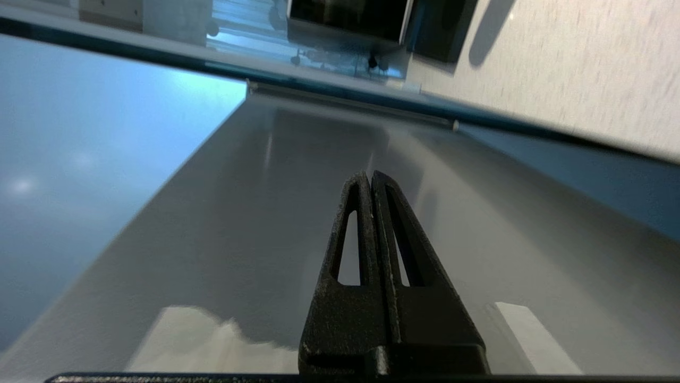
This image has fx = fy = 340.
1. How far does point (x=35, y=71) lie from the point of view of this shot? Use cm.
52.8
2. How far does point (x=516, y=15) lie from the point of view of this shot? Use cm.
39.9
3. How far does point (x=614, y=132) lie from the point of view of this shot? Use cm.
26.0
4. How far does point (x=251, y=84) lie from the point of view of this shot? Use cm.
61.0
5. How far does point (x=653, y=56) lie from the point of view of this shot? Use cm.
24.1
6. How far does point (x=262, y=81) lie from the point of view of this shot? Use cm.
65.8
